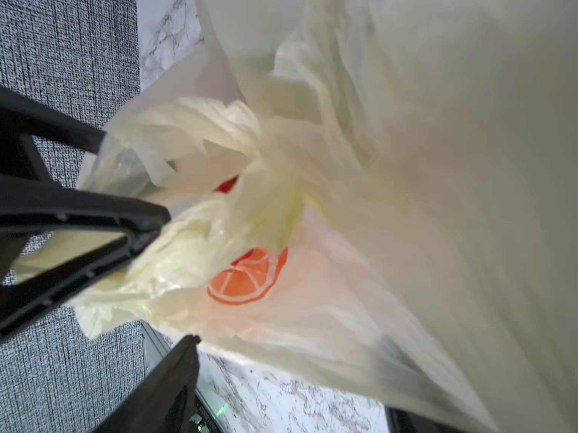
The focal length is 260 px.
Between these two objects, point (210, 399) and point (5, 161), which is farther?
point (210, 399)

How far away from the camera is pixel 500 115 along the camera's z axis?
5.01 inches

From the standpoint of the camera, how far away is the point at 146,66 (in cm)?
42.0

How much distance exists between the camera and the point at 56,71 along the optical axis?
0.404m

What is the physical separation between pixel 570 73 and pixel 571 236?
0.067m

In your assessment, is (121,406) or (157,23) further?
(157,23)

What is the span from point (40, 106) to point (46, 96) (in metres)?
0.448

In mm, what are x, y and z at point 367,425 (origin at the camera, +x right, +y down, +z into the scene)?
(62, 154, 207)

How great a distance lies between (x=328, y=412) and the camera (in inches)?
9.24

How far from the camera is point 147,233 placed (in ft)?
0.347

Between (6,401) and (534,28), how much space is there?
847 millimetres

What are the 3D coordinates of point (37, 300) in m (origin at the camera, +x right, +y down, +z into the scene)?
(-0.095, 0.029, 0.096)

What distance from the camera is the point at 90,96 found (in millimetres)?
443

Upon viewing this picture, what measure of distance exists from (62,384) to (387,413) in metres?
0.740

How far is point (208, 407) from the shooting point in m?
0.413

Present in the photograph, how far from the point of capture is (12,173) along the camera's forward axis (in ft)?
0.332

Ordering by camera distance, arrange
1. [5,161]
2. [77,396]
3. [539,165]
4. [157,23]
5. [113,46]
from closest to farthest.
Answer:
[5,161] → [539,165] → [157,23] → [113,46] → [77,396]

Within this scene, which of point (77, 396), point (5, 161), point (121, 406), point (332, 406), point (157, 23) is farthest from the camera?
point (77, 396)

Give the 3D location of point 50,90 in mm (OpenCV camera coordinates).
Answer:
(-390, -193, 407)

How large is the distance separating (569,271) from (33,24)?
2.098ft

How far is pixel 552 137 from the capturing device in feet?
0.383
